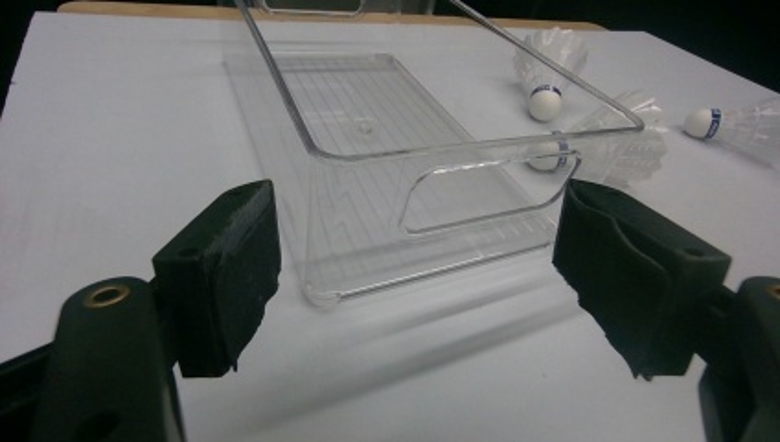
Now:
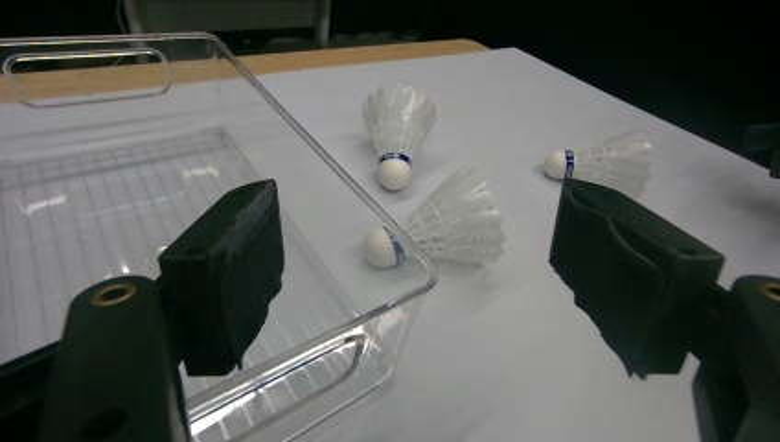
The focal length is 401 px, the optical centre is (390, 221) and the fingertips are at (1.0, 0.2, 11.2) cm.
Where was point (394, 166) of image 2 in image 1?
[548, 97]
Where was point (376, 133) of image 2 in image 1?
[526, 73]
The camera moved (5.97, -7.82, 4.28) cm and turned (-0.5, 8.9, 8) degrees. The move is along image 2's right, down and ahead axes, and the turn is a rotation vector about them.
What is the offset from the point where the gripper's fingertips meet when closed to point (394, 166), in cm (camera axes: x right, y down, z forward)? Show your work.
Same point in image 1: (548, 97)
Lens distortion: small
Without the rotation = (548, 97) rotated by (0.5, -8.9, -8) degrees = (462, 83)
Disparity in y = 83 - 166 = -83 px
Pixels from centre = 83 - 221 = -138 px
Depth = (focal length * move down - pixels from centre * move ahead) / disparity = (401 * (-7.82) - (-138) * 4.28) / (-83) = (-3135.82 - (-590.64)) / (-83) = -2545.18 / (-83) = 30.7 cm
Right of the camera = (x - centre x) * depth / focal length = (394 - 390) * 30.7 / 401 = 0.3 cm
Down from the camera = (y - centre y) * depth / focal length = (166 - 221) * 30.7 / 401 = -4.2 cm
Offset = (right, down, depth) - fingertips = (0.3, -4.2, 30.7) - (1.0, 0.2, 11.2) = (-0.7, -4.4, 19.5) cm
Between the fingers? no
